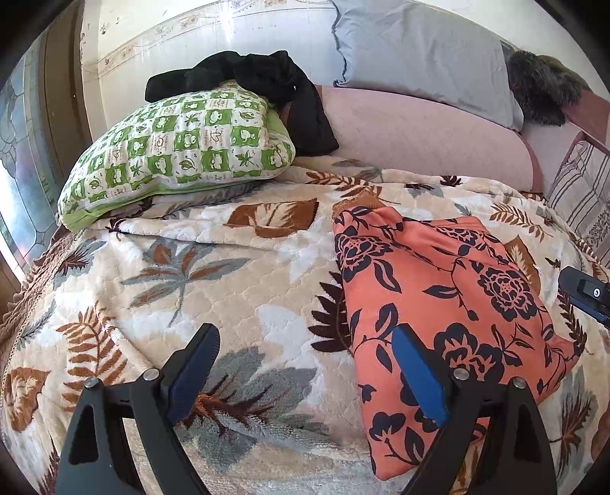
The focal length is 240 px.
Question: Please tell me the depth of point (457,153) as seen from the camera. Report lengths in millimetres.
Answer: ~412 millimetres

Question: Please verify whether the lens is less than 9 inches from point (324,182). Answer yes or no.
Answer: no

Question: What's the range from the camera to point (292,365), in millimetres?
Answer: ~180 millimetres

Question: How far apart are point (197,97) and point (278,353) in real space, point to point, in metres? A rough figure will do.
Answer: ~0.44 metres

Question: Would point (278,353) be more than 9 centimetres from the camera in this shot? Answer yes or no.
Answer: yes

